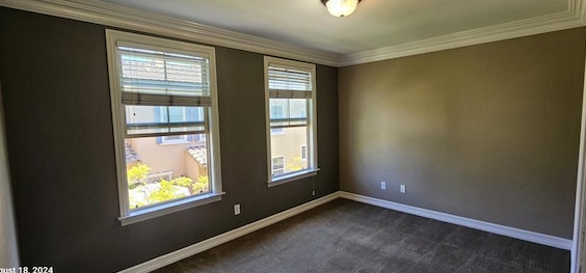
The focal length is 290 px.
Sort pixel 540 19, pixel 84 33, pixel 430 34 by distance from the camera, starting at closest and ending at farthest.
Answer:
pixel 84 33 < pixel 540 19 < pixel 430 34

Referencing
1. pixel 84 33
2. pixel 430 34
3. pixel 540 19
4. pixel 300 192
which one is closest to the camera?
pixel 84 33

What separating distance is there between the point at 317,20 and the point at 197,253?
2.78 metres

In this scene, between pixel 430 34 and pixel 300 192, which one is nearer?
pixel 430 34

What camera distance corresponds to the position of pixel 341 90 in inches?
193

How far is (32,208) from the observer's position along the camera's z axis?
224cm

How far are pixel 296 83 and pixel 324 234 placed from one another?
2.15 meters

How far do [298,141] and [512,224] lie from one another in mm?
2909

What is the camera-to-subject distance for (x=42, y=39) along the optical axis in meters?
2.25

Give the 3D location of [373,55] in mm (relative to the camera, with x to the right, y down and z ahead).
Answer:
(1223, -1226, 4354)

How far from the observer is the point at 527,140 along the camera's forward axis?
10.4 ft

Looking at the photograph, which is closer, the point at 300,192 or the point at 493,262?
the point at 493,262

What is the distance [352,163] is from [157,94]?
3203mm

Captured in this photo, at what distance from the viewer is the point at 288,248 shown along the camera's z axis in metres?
3.21

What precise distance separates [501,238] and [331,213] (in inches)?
82.6

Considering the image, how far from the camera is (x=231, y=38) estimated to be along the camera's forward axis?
11.0 ft

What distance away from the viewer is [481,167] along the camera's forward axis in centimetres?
351

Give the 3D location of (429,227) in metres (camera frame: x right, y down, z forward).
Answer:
(1.76, 1.18, 3.66)

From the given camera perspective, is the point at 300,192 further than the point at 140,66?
Yes

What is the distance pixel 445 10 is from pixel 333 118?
2.49 meters

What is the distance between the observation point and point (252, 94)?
367cm

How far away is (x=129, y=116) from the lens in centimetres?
273

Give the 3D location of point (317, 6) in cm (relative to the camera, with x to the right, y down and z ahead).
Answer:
(22, -116, 259)
